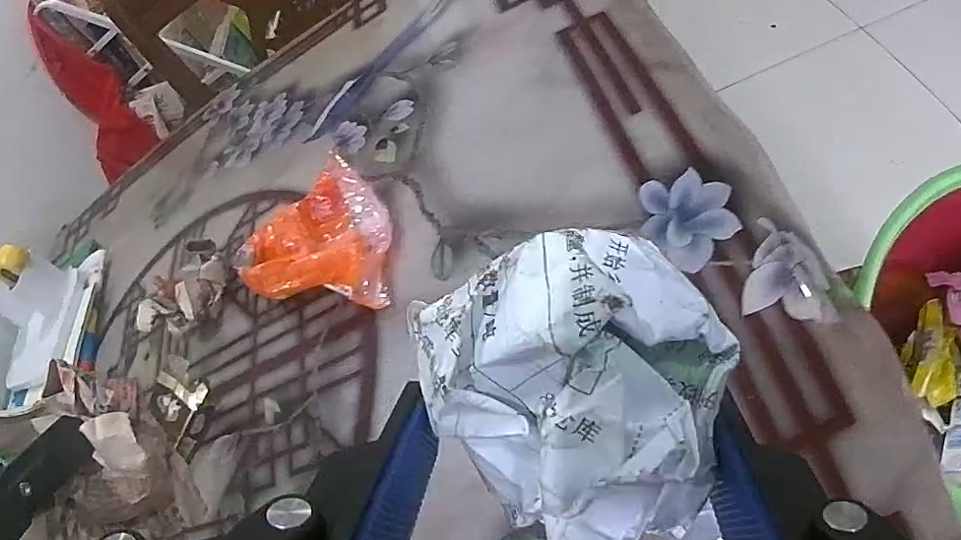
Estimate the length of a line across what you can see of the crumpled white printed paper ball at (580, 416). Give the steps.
True span ≈ 5.1 cm
Endpoints: (470, 458), (736, 359)
Apparent span = √((736 − 470)² + (458 − 359)²) = 284 px
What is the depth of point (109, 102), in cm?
86.8
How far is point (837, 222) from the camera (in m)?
1.067
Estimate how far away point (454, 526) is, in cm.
26.9
